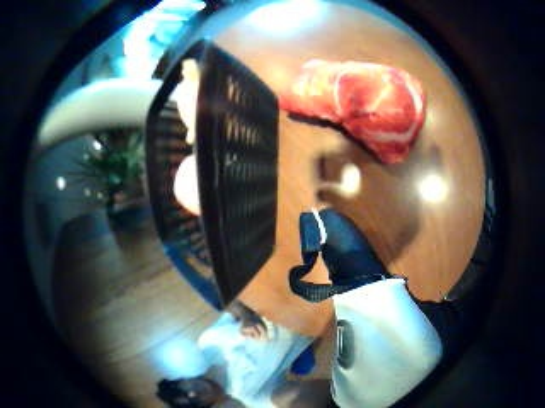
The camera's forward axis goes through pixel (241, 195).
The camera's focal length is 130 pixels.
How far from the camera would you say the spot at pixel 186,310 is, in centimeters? around 67.4 cm
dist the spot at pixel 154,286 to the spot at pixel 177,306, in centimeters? around 31.0 cm
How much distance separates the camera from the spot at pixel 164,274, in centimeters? around 96.4 cm
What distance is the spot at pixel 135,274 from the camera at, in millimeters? around 890 mm
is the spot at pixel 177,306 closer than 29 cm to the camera no
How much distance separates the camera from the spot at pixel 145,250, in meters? around 1.227 m
